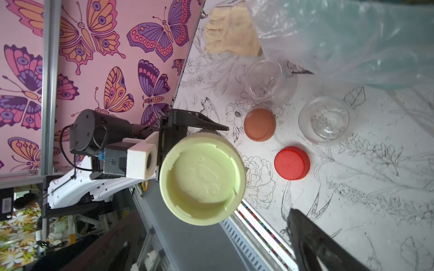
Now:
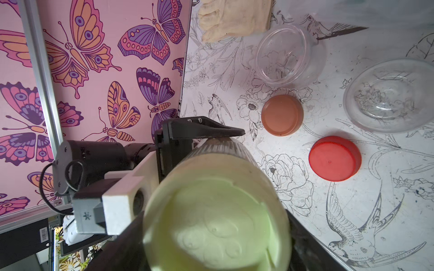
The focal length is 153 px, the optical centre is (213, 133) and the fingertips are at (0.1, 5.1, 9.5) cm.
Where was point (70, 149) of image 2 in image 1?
[92, 116]
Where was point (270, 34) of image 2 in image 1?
[259, 61]
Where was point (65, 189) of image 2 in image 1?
[83, 146]
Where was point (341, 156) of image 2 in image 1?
[296, 161]
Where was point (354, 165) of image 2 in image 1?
[304, 169]
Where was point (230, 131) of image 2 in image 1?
[219, 126]
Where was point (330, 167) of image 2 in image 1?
[288, 169]
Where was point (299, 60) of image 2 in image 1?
[276, 85]
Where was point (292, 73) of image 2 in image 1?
[271, 93]
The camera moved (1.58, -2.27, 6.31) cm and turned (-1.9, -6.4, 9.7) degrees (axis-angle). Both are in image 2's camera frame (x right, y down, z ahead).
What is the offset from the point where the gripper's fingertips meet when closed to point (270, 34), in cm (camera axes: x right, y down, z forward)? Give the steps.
Same point in image 1: (259, 61)
Lens distortion: small
Without the rotation = (259, 61) rotated by (1.9, 6.4, -9.7) degrees = (265, 43)
Parallax in y = 43 - 34 = 9 px, too small to triangulate
Depth ≈ 23.2 cm
Right of the camera ≈ 8.6 cm
Down from the camera ≈ -14.0 cm
From the fingertips = (right, down, depth) - fingertips = (8.6, -14.0, 23.2) - (0.1, 5.1, 9.5) = (8.5, -19.1, 13.7) cm
Between the fingers? no
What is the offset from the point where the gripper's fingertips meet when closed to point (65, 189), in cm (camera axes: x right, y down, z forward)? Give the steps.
Same point in image 1: (83, 146)
Lens distortion: small
Without the rotation = (83, 146) rotated by (1.9, 6.4, -9.7) degrees = (114, 159)
Parallax in x = 114 - 65 = 49 px
Pixels from centre = 114 - 213 = -99 px
Depth = (focal length · move right - pixels from centre · move ahead) / parallax = (153 · 1.58 - (-99) · 6.31) / 49 = (241.74 - (-624.69)) / 49 = 866.43 / 49 = 17.7 cm
Right of the camera ≈ -17.2 cm
Down from the camera ≈ 6.1 cm
From the fingertips = (right, down, depth) - fingertips = (-17.2, 6.1, 17.7) - (0.1, 5.1, 9.5) = (-17.3, 1.0, 8.2) cm
Between the fingers? no
